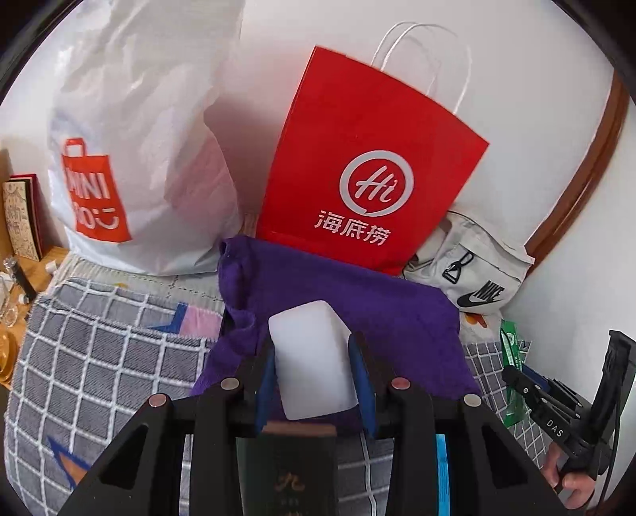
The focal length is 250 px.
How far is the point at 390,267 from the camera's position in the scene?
0.35 meters

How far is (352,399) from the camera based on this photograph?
102 mm

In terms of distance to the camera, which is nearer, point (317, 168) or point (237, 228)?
point (317, 168)

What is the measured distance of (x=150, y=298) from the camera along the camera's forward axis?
22.7cm

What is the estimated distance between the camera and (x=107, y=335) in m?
0.18

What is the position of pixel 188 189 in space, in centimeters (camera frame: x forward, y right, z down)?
(17.4, -10.4, -7.1)

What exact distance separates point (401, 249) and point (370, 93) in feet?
0.70

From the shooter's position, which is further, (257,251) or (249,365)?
(257,251)

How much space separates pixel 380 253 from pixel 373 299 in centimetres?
6.9

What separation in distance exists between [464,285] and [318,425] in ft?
1.14

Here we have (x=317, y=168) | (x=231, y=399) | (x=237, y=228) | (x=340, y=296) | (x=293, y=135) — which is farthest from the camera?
(x=340, y=296)

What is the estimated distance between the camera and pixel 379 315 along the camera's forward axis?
0.34m

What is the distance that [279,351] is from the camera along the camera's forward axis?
112 millimetres

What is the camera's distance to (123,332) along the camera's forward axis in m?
0.19

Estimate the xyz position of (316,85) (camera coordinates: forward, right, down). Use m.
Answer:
(0.171, 0.002, -0.171)

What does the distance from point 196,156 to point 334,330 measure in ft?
0.55

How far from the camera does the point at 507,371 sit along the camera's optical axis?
0.584ft

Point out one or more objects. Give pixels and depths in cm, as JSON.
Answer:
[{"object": "red paper bag", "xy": [369, 167], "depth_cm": 23.3}, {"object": "purple towel", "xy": [338, 301], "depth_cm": 32.6}, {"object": "white sponge block", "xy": [310, 357], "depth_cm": 10.6}, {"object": "green sachet", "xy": [510, 345], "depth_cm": 19.0}, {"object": "white plastic bag", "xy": [131, 151], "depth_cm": 11.6}]
